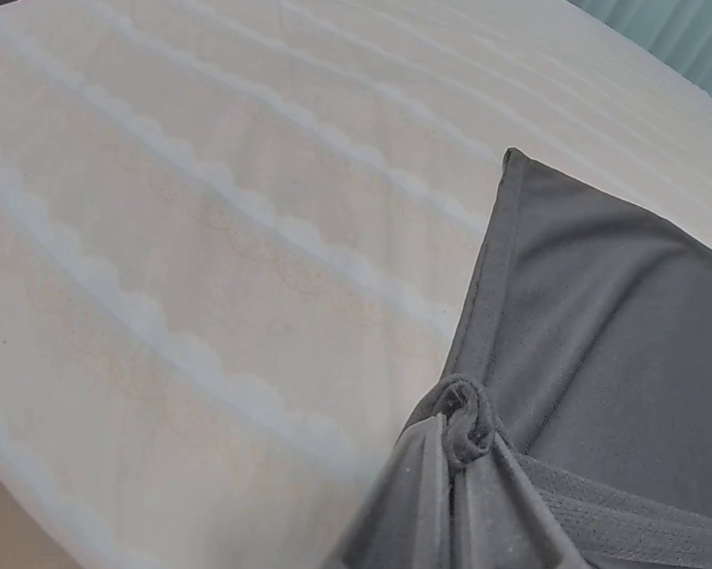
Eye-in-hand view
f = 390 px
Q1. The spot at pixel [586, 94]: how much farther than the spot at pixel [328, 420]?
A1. 26.3 cm

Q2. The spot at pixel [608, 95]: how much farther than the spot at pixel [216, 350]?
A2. 28.4 cm

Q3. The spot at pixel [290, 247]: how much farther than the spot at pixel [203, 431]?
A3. 5.0 cm

